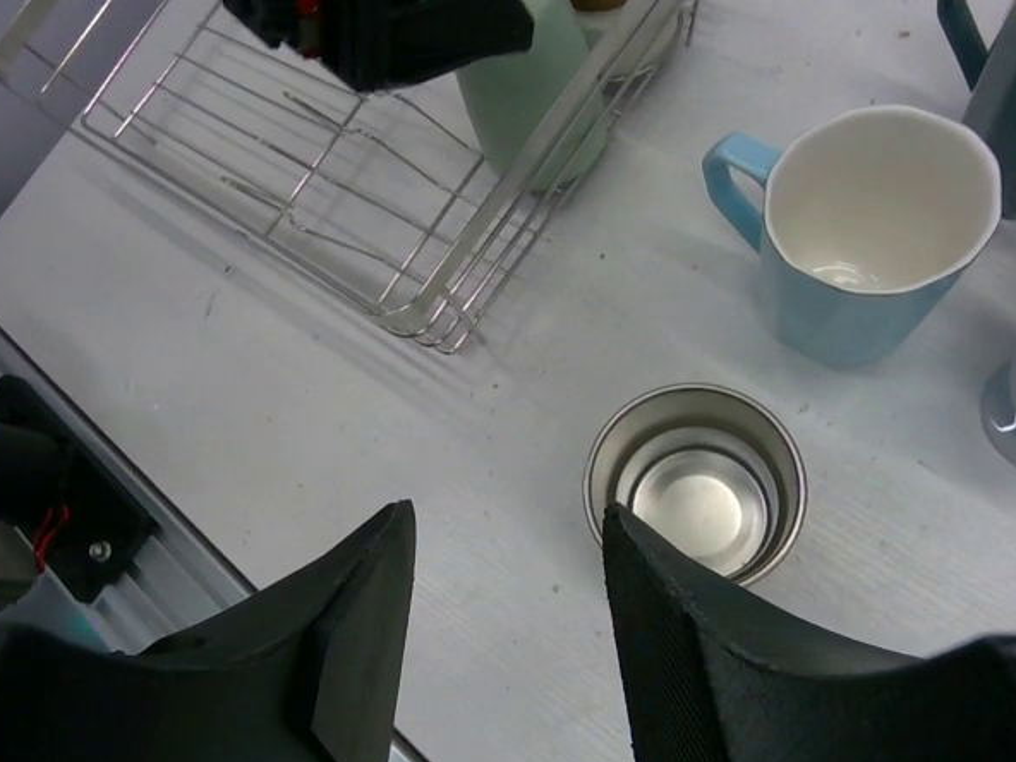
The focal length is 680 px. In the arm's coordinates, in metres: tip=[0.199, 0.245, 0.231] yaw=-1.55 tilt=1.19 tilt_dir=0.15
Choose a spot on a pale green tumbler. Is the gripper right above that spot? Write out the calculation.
Pale green tumbler: pixel (510, 90)
Spot straight below the gripper: (637, 573)
Error right in the picture: about -0.035 m
Error up in the picture: about 0.223 m
Picture right, in the arm's axes = (cos(yaw), sin(yaw)) = (cos(-1.55), sin(-1.55)) = (0.021, -1.000)
Picture up, in the arm's axes = (-sin(yaw), cos(yaw)) = (1.000, 0.021)
Move = error right * picture right + error up * picture up = -0.035 * (0.021, -1.000) + 0.223 * (1.000, 0.021) = (0.222, 0.040) m
Target = tip + move = (0.199, 0.245) + (0.222, 0.040) = (0.421, 0.285) m
Length of the move = sqrt(0.222^2 + 0.040^2) = 0.226 m
Lined up (within 0.02 m)? 0.226 >= 0.02, so no
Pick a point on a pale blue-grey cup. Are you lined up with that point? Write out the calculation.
Pale blue-grey cup: pixel (881, 210)
Spot straight below the gripper: (637, 573)
Error right in the picture: about 0.121 m
Error up in the picture: about 0.142 m
Picture right, in the arm's axes = (cos(yaw), sin(yaw)) = (cos(-1.55), sin(-1.55)) = (0.021, -1.000)
Picture up, in the arm's axes = (-sin(yaw), cos(yaw)) = (1.000, 0.021)
Move = error right * picture right + error up * picture up = 0.121 * (0.021, -1.000) + 0.142 * (1.000, 0.021) = (0.145, -0.118) m
Target = tip + move = (0.199, 0.245) + (0.145, -0.118) = (0.344, 0.127) m
Length of the move = sqrt(0.145^2 + (-0.118)^2) = 0.187 m
Lined up (within 0.02 m)? 0.187 >= 0.02, so no
